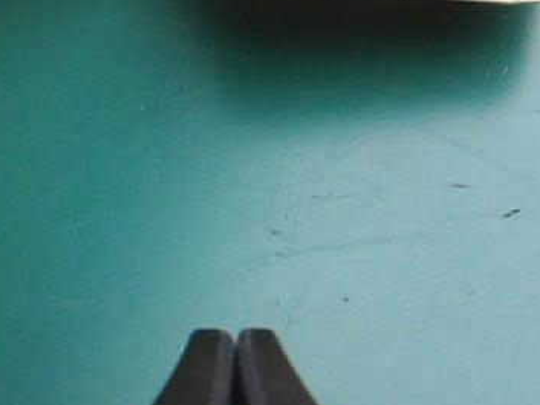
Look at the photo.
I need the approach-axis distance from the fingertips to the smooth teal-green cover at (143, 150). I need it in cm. About 16 centimetres.
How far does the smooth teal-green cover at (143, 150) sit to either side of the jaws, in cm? Left by 3 centimetres.
